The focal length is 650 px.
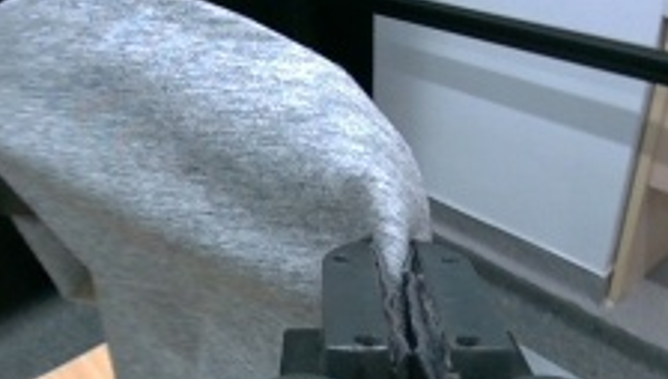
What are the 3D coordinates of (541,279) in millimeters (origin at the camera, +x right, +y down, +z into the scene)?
(516, 224, 1597)

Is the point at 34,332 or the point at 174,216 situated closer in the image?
the point at 174,216

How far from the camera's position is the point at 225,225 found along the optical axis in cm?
13.1

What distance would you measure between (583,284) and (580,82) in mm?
492

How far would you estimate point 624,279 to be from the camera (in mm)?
1492

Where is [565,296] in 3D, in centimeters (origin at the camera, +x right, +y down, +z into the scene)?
(55.5, 25.9, 153.3)

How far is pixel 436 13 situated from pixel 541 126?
1.371 ft

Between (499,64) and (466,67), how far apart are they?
9.5 cm

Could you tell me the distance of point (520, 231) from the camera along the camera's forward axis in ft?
5.397

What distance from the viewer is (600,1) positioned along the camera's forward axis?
49.66 inches

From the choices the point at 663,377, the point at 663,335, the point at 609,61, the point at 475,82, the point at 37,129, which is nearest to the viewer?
the point at 37,129

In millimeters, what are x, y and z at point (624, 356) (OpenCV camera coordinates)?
(624, 359, 1355)

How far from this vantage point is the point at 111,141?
0.144 metres

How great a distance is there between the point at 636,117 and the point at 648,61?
397 millimetres

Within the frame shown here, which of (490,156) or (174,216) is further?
(490,156)

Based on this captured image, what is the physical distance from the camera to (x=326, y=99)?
0.128 metres

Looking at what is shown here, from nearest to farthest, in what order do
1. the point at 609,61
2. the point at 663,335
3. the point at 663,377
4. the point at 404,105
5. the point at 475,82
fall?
the point at 609,61, the point at 663,377, the point at 663,335, the point at 475,82, the point at 404,105

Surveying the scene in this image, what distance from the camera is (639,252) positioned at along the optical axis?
4.870 ft

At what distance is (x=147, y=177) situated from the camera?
13.9cm

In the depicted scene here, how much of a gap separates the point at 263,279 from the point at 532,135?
4.787 feet

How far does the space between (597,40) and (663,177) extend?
48.1 cm

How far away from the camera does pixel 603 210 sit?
1436 mm

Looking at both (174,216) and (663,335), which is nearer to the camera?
(174,216)
